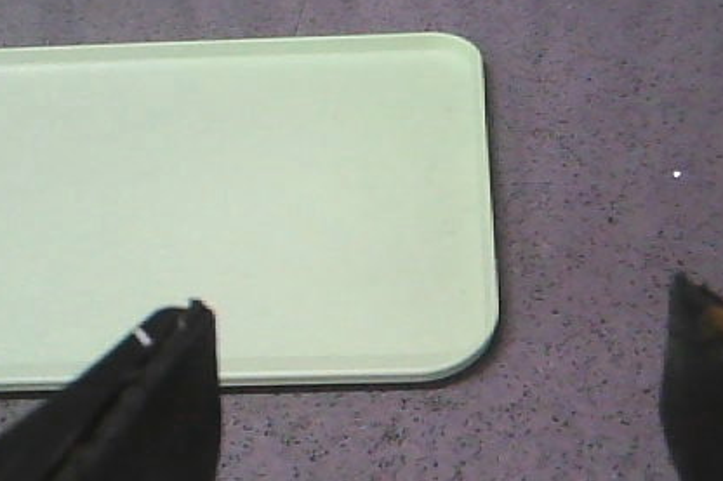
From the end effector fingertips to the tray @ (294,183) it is 34.5 centimetres.
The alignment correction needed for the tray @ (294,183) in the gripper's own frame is 7.1 centimetres left and 11.6 centimetres down.
